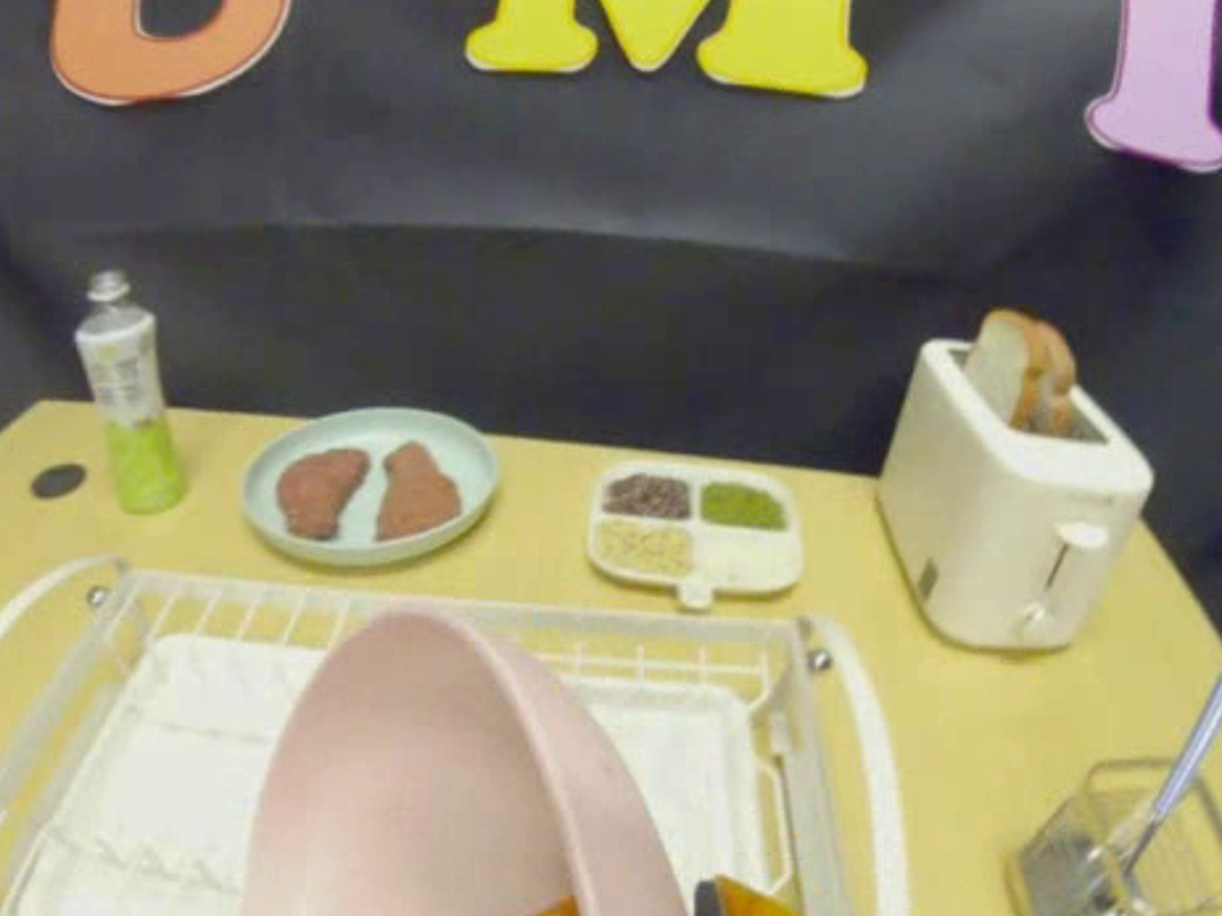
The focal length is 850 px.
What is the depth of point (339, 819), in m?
0.240
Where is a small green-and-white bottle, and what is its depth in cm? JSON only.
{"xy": [125, 394], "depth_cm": 52.6}
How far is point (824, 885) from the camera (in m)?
0.349
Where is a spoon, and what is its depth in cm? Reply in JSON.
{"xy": [1189, 764], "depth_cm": 33.7}
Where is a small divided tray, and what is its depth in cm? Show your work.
Pixel: (692, 531)
Edges: (588, 525), (801, 546)
Span in pixels = sqrt((801 - 588)**2 + (546 - 525)**2) = 214 px
Actual span ~ 16.7 cm
Depth = focal length * actual span / span in pixels = 850 * 16.7 / 214 = 66.3 cm
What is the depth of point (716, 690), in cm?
50.0
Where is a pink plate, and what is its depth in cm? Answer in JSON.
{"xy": [434, 827], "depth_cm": 22.7}
